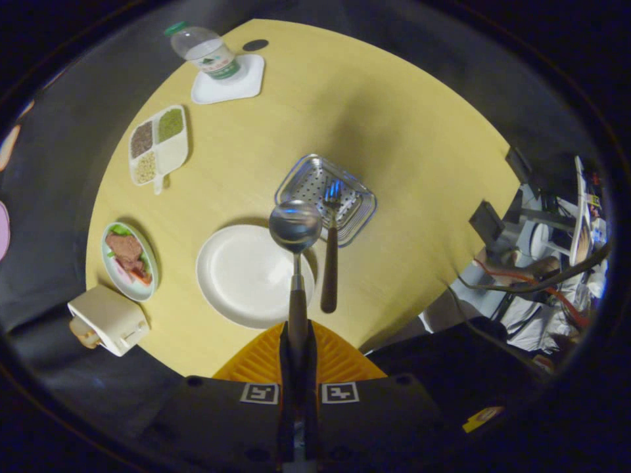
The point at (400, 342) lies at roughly 36.2 cm from the camera.
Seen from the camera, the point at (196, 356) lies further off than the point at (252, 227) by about 11.3 cm.
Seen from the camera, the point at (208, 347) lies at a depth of 40.1 cm.
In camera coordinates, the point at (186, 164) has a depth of 31.7 cm.
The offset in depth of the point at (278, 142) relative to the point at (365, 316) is -4.6 cm.
